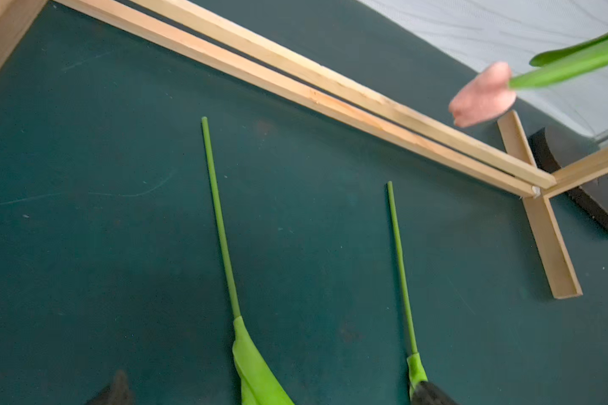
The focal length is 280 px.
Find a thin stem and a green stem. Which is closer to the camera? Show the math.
Thin stem: pixel (400, 260), depth ≈ 27.0 cm
Green stem: pixel (206, 130), depth ≈ 23.9 cm
Depths: 23.9 < 27.0
Closer: green stem
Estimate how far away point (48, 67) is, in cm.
21.1
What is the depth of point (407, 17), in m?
0.45
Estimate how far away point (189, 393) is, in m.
0.17
